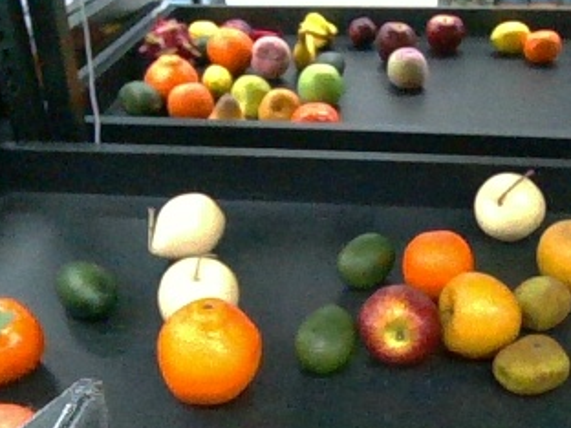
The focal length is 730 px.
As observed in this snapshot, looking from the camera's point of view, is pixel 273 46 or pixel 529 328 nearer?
pixel 529 328

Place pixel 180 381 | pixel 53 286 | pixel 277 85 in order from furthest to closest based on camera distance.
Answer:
pixel 277 85 > pixel 53 286 > pixel 180 381

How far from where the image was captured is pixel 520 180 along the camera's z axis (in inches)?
37.92

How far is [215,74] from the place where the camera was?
1.554m

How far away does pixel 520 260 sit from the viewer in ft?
3.029

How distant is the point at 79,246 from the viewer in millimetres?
985

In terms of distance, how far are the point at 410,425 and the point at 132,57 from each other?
1203mm

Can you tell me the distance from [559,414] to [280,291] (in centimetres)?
35.1

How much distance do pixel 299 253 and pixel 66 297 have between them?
11.64 inches

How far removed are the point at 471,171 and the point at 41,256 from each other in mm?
600

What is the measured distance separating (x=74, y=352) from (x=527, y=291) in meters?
0.496

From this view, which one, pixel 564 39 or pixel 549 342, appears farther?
pixel 564 39

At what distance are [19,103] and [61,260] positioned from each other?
1.115 ft

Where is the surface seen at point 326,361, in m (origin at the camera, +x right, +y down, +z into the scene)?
(0.042, 0.148, 0.727)

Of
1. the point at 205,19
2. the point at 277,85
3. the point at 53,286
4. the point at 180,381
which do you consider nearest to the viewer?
the point at 180,381

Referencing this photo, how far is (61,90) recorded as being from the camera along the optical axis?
117.4 centimetres

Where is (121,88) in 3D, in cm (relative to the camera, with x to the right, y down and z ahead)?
(-31.1, -23.9, 143.0)

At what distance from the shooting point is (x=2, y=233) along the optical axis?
1021mm

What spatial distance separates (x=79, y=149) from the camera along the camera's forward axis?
1116 mm

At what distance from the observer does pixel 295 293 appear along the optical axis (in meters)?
0.875

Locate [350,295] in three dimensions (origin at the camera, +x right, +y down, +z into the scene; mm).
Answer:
(79, 98, 871)

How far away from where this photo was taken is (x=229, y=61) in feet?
5.379

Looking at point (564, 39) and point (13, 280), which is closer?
point (13, 280)
